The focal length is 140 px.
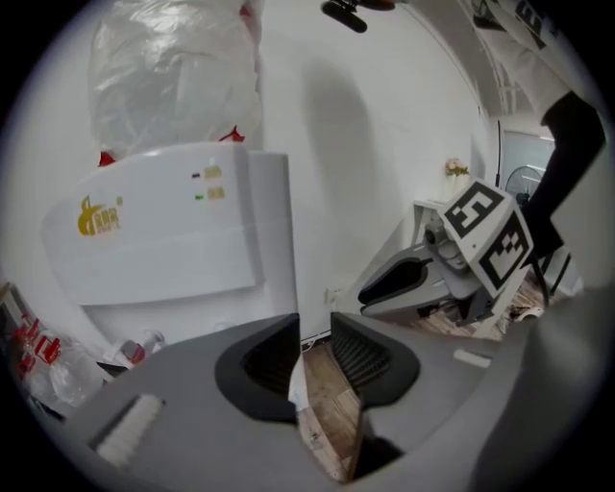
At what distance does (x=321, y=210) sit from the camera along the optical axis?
0.422 metres

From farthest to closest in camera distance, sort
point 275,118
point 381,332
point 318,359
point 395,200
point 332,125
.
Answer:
point 318,359, point 395,200, point 332,125, point 275,118, point 381,332

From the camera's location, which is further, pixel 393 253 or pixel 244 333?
pixel 393 253

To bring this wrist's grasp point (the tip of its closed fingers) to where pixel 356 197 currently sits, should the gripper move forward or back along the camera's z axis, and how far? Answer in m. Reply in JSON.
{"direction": "forward", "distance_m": 0.335}

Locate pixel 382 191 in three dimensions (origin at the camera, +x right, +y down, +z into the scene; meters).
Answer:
(0.270, -0.190, 0.479)

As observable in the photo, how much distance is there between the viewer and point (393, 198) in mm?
512

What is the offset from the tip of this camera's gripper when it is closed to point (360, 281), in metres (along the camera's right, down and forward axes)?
(0.222, 0.113, 0.500)

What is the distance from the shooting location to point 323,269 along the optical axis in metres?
0.496

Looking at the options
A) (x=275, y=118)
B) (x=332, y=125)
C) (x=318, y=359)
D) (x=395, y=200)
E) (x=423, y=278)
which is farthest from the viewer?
(x=318, y=359)

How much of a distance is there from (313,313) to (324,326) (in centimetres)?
13.3

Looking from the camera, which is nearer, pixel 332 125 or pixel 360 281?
pixel 332 125

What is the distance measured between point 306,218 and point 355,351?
37.3 centimetres

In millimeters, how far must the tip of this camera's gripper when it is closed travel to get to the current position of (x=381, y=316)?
79

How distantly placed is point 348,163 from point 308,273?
0.375m

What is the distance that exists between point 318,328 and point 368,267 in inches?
14.32

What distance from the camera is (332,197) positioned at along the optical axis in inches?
16.52

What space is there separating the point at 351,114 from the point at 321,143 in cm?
15.4

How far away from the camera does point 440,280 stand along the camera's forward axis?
0.364ft

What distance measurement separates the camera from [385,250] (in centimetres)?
60.7

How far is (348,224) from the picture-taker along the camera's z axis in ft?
1.536

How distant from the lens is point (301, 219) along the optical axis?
1.350 feet

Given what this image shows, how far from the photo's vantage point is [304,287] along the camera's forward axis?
0.496 metres

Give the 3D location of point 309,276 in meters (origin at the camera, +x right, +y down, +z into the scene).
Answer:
(0.004, 0.112, 0.486)

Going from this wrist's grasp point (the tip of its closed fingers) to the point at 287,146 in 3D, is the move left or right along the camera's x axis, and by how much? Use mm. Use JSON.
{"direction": "left", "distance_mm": 62}

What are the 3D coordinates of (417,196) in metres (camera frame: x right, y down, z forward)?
(0.516, -0.224, 0.576)

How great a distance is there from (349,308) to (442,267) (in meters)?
0.622

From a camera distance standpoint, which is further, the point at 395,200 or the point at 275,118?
the point at 395,200
